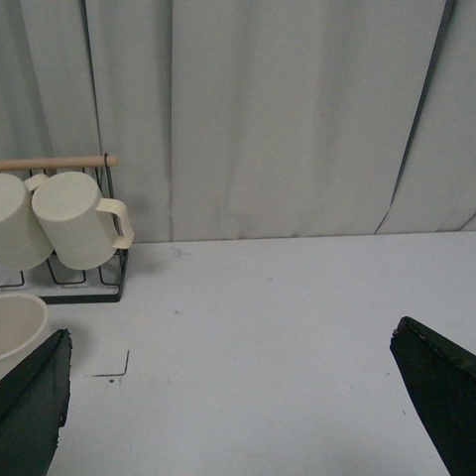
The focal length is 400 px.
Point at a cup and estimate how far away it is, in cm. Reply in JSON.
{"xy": [74, 215], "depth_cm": 41.8}
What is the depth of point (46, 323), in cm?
36.1
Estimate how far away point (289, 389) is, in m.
0.39
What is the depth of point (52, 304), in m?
0.52
